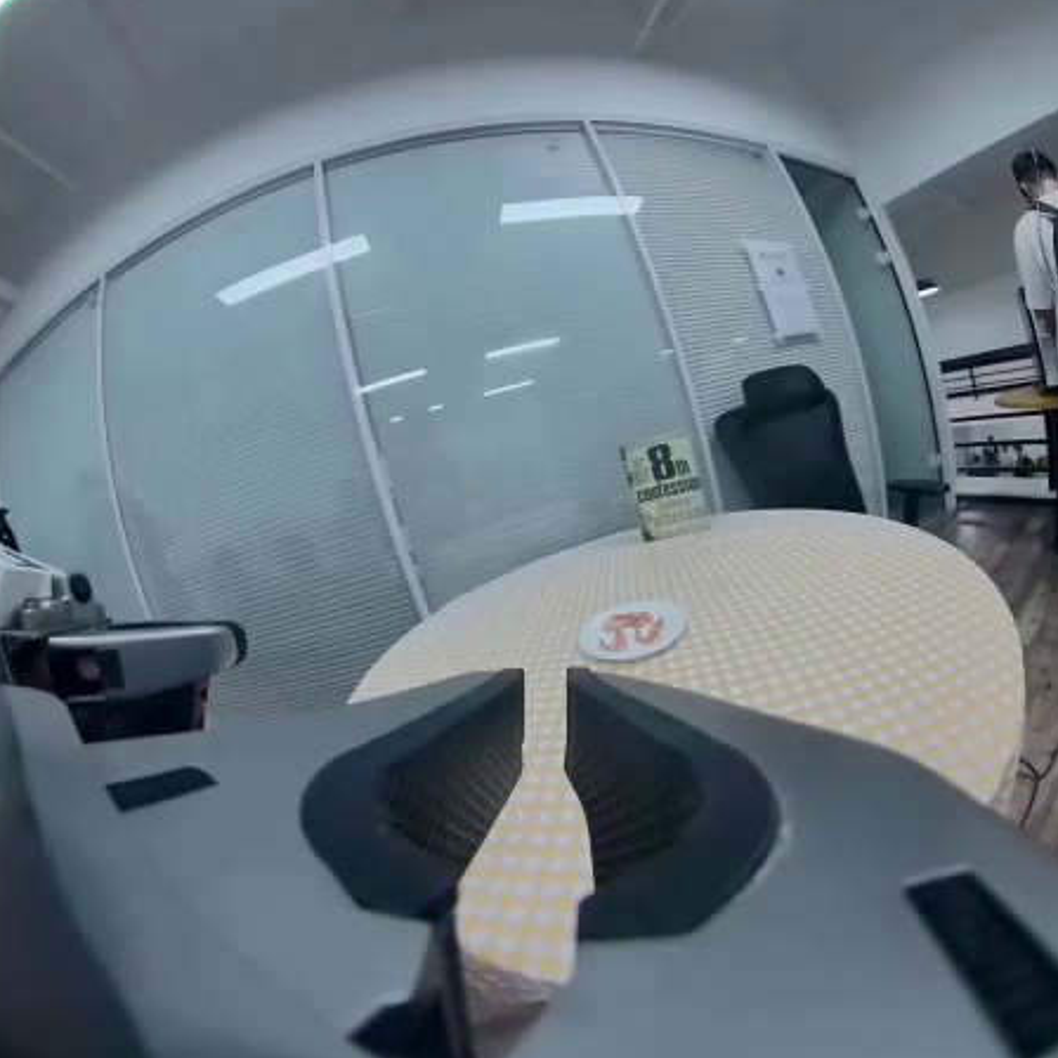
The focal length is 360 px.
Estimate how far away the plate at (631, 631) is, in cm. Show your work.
Real size ~ 15.3 cm
Opposite edges: (578, 640), (686, 622)
Apparent size = sqrt((686 - 578)**2 + (640 - 622)**2) = 109 px
Distance = focal length * real size / apparent size = 360 * 15.3 / 109 = 50.5 cm
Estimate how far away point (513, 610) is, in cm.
71.2
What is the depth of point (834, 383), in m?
1.349
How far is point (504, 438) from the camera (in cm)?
111.8
